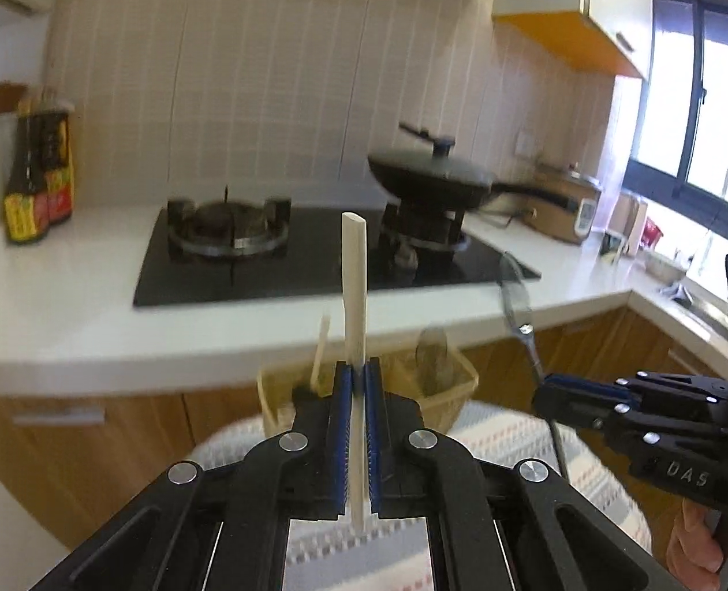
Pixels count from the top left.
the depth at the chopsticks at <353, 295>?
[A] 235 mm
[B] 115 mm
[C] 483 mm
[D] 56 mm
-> B
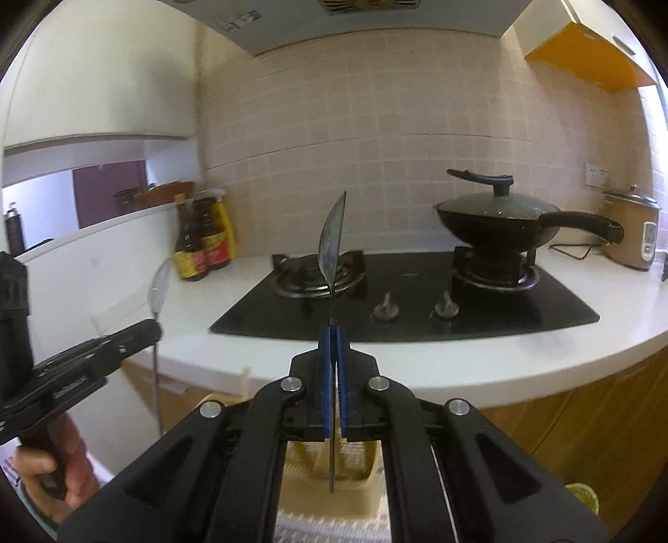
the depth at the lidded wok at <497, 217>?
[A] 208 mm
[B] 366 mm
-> B
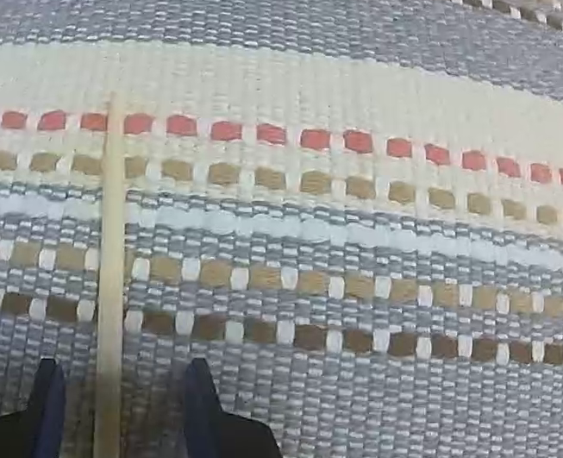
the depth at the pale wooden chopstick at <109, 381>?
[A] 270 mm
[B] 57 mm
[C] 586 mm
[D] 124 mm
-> D
